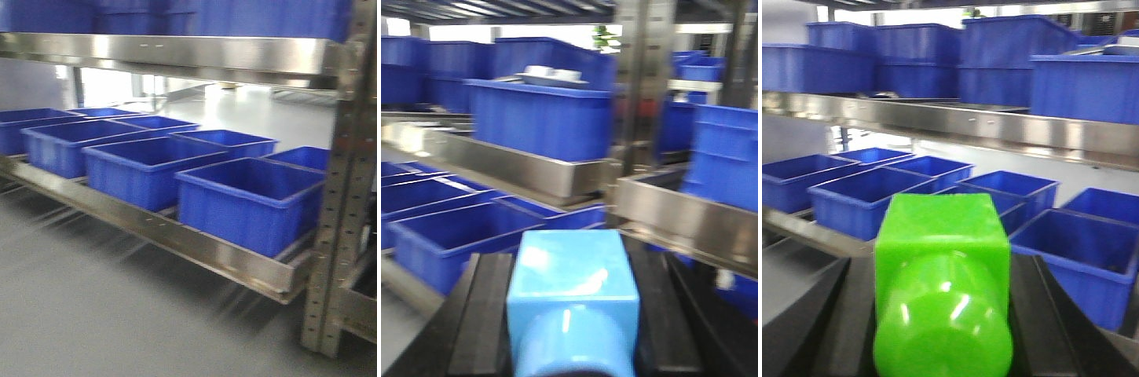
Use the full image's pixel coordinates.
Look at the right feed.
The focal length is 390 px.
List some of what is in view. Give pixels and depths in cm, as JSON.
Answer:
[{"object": "close green block", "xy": [943, 291], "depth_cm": 8.3}]

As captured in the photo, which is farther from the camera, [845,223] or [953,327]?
[845,223]

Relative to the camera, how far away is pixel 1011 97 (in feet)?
4.162

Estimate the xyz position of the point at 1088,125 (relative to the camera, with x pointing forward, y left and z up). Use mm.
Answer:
(933, -329, 151)

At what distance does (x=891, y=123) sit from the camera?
47.08 inches

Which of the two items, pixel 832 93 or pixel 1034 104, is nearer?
pixel 1034 104

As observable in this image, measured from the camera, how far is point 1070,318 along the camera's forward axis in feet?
0.294

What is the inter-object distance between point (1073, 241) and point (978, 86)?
60.9 cm

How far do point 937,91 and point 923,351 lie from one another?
1.738 m

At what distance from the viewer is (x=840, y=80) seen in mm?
1649

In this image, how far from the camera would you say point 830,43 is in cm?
182.3

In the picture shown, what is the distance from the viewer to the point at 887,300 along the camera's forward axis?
3.39 inches

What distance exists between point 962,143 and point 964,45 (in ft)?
1.968

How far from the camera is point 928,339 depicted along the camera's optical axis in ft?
0.262

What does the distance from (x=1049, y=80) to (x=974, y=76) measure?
1.319ft

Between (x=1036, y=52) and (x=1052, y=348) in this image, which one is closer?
(x=1052, y=348)

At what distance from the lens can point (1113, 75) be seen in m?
0.909

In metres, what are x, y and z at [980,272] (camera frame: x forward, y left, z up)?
(0.089, -0.007, -0.019)
